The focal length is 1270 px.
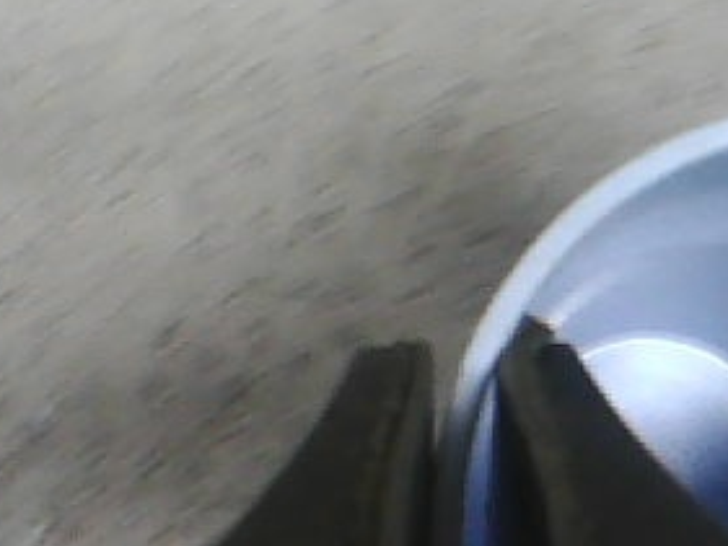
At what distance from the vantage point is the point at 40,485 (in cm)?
25.0

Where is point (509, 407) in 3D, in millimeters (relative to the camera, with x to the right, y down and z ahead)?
(13, 12, 111)

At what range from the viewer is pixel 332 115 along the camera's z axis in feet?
0.876

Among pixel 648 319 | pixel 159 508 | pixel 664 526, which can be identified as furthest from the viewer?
pixel 159 508

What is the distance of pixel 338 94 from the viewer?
26.8cm

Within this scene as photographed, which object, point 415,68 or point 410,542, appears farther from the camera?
point 415,68

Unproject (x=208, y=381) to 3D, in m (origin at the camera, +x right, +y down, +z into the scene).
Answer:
(-0.030, 0.021, 0.255)

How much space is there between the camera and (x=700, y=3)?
27.6 centimetres

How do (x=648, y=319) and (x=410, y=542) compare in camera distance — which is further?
(x=648, y=319)

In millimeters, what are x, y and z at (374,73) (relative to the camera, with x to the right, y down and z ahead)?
(2, -43, 269)

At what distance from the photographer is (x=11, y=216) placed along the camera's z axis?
10.20 inches

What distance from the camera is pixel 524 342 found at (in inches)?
4.80

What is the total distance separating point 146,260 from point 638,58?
0.113m

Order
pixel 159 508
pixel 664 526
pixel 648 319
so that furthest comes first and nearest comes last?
pixel 159 508
pixel 648 319
pixel 664 526

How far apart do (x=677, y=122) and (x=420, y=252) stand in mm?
64

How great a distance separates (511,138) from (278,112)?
0.050m

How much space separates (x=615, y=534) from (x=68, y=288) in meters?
0.189

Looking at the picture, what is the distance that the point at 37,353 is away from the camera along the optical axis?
0.255m

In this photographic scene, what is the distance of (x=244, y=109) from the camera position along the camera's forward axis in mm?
266

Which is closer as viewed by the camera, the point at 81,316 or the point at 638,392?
the point at 638,392

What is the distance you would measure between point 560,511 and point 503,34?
7.72 inches

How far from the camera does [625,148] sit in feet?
0.883

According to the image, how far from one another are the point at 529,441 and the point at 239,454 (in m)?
0.157
